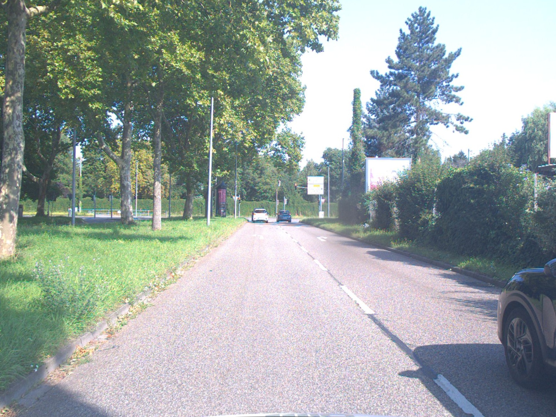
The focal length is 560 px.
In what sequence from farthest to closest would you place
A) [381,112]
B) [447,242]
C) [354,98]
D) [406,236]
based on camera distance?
[381,112] → [354,98] → [406,236] → [447,242]

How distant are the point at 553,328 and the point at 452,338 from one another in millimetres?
2412

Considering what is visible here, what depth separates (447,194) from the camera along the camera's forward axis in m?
18.2

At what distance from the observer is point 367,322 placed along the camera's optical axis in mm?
7762

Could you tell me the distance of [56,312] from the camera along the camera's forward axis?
6.26 meters

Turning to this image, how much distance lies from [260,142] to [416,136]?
16.7 m

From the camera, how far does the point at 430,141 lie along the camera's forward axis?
46.8 m

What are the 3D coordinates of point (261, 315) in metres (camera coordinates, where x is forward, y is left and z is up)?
(8.13, 0.24, -1.48)

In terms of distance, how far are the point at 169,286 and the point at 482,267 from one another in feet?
25.6

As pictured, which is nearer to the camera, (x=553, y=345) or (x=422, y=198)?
(x=553, y=345)

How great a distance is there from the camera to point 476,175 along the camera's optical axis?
16161 millimetres

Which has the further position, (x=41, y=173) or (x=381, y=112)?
(x=41, y=173)

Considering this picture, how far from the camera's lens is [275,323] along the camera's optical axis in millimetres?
7687

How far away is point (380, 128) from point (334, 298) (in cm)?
4106

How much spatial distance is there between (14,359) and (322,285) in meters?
7.43

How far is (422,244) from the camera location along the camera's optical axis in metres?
21.2

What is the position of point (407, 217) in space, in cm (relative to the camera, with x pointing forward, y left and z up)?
(2285, -526, -33)

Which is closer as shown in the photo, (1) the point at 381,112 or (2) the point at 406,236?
(2) the point at 406,236

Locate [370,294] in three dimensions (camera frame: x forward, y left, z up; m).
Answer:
(10.26, -1.69, -1.50)

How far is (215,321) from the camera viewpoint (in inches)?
306

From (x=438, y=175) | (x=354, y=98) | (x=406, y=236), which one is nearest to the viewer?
(x=438, y=175)

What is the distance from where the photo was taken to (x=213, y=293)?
1011 cm

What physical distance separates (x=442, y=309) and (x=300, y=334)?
3.00 metres
